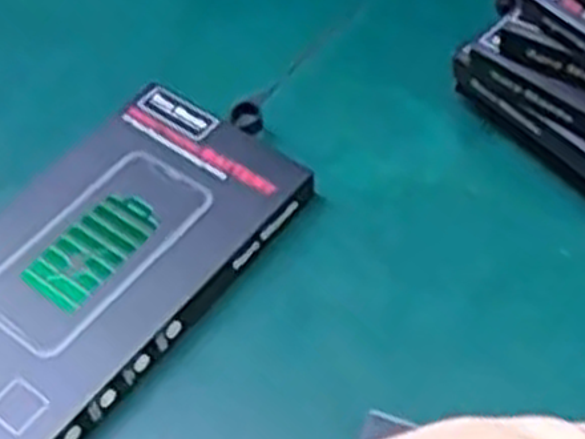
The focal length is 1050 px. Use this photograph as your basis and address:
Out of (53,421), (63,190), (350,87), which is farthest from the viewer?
(350,87)

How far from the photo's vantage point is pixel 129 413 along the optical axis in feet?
1.057

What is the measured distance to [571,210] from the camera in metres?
0.350

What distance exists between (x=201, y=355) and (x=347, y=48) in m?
0.143

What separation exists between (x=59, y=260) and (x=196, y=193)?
0.163 feet

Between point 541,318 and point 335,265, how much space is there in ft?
0.222

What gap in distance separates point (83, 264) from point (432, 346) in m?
0.113

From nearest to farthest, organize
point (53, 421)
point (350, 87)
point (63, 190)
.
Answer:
point (53, 421), point (63, 190), point (350, 87)

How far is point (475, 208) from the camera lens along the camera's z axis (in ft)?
1.173

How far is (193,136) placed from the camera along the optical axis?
0.369 meters

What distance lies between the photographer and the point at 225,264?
0.335 meters

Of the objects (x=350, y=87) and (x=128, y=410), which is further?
(x=350, y=87)

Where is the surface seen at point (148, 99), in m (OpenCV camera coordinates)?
(-0.052, -0.043, 0.376)

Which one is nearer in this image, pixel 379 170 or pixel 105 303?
pixel 105 303

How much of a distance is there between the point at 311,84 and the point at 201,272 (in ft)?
0.330

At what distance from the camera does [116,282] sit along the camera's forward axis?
1.090ft

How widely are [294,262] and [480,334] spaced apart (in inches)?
2.52

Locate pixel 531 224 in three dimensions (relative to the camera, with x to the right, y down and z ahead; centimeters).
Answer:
(8.0, 0.2, 35.0)

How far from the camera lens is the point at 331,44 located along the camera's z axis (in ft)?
1.359

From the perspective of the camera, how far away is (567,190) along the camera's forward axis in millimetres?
354

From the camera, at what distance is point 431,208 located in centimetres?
36.0

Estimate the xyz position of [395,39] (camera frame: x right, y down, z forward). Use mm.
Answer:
(40, -70, 403)

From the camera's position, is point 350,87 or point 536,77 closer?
point 536,77
